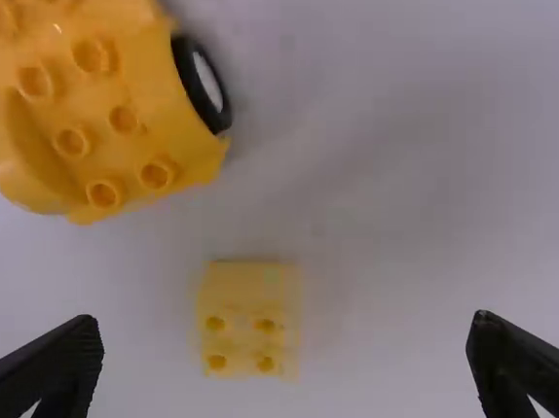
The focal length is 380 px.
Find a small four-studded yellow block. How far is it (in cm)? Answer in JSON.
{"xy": [250, 322], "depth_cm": 11.6}
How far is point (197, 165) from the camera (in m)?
0.10
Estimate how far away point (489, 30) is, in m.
0.10
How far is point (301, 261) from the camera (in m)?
0.13
